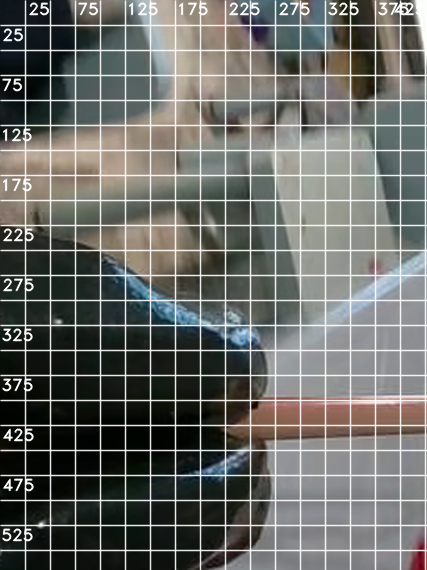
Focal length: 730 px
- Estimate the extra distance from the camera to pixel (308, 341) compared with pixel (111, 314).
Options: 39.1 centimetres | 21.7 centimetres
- 39.1 centimetres
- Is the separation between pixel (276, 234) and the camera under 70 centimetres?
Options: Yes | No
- No
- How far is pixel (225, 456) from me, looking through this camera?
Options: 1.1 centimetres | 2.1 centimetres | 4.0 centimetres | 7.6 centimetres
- 7.6 centimetres
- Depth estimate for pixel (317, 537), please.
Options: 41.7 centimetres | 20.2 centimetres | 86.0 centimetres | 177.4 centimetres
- 41.7 centimetres
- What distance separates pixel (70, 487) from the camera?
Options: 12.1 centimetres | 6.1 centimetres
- 6.1 centimetres
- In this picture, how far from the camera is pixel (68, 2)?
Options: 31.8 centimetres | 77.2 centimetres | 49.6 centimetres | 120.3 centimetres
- 49.6 centimetres
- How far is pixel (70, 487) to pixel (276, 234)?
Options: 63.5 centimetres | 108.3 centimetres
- 108.3 centimetres
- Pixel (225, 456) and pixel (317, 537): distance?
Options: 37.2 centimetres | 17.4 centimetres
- 37.2 centimetres
